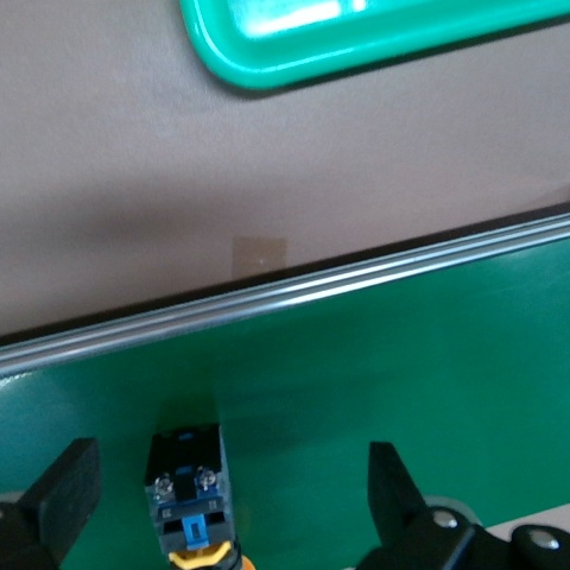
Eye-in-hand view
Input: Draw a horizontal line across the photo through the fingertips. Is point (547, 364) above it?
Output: yes
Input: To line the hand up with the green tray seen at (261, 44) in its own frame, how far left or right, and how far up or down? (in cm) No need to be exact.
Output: right: 1 cm, up: 16 cm
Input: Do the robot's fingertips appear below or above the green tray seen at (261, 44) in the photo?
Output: below
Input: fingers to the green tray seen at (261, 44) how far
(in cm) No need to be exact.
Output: 18 cm
